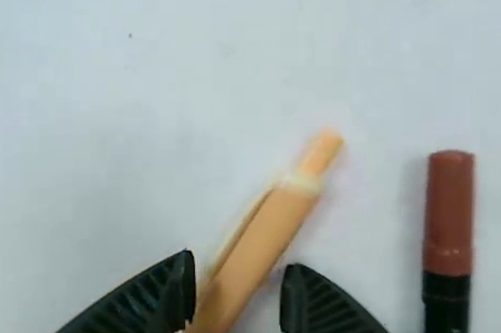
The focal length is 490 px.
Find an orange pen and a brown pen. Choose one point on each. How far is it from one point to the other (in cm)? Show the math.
Orange pen: pixel (271, 221), depth ≈ 14.0 cm
Brown pen: pixel (449, 241), depth ≈ 12.6 cm
Offset across the image ≈ 4.5 cm
Depth offset = 14.0 - 12.6 = 1.4 cm
Straight-line distance = √(offset across the image² + depth offset²) = √(4.5² + 1.4²) = 4.7 cm
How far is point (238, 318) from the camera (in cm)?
15.4
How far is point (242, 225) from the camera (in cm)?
14.9
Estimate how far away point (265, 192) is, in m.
0.15
